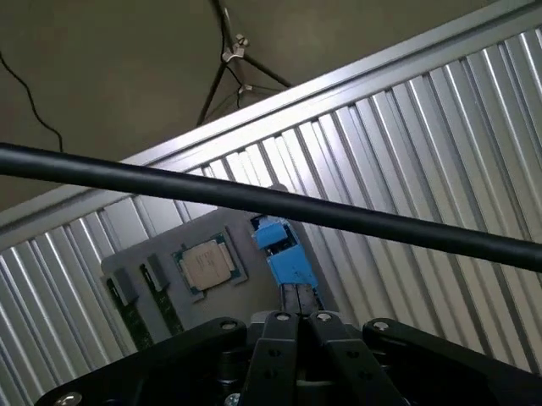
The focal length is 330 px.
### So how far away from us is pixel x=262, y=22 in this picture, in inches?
~46.1 inches

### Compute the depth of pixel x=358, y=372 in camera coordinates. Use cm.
~7.8 centimeters

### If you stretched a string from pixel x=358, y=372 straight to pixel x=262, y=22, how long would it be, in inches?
~50.9 inches

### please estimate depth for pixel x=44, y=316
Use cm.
~35.1 centimeters

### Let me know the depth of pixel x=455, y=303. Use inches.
~13.7 inches

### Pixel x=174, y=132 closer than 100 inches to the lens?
Yes

